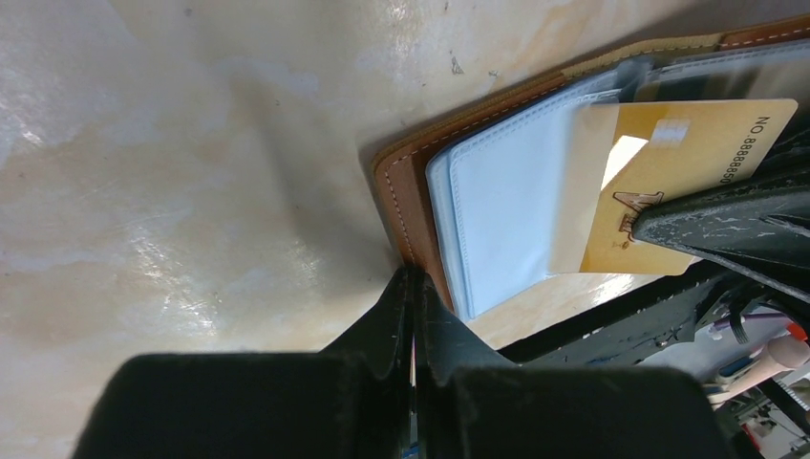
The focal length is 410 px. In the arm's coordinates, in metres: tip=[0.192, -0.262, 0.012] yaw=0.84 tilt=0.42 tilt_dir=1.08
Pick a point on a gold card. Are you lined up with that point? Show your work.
Gold card: at (692, 145)
Spot straight below the gripper: (408, 277)
Offset right in the image ≈ 0.079 m
Offset up in the image ≈ 0.052 m
Image right, in the arm's axes = (cos(yaw), sin(yaw)) = (cos(0.84), sin(0.84)) = (0.667, 0.745)
Image up, in the arm's axes = (-sin(yaw), cos(yaw)) = (-0.745, 0.667)
Move = offset right × image right + offset up × image up = 0.079 × (0.667, 0.745) + 0.052 × (-0.745, 0.667) = (0.014, 0.094) m
Goal = tip + move = (0.192, -0.262) + (0.014, 0.094) = (0.206, -0.168) m
Distance to move = √(0.014² + 0.094²) = 0.095 m
Lined up (within 0.02 m)? 0.095 ≥ 0.02, so no
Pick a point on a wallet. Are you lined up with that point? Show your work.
Wallet: at (400, 163)
Spot straight below the gripper: (408, 277)
Offset right in the image ≈ -0.005 m
Offset up in the image ≈ 0.055 m
Image right, in the arm's axes = (cos(yaw), sin(yaw)) = (cos(0.84), sin(0.84)) = (0.667, 0.745)
Image up, in the arm's axes = (-sin(yaw), cos(yaw)) = (-0.745, 0.667)
Move = offset right × image right + offset up × image up = -0.005 × (0.667, 0.745) + 0.055 × (-0.745, 0.667) = (-0.044, 0.033) m
Goal = tip + move = (0.192, -0.262) + (-0.044, 0.033) = (0.148, -0.229) m
Distance to move = √((-0.044)² + 0.033²) = 0.055 m
Lined up (within 0.02 m)? 0.055 ≥ 0.02, so no
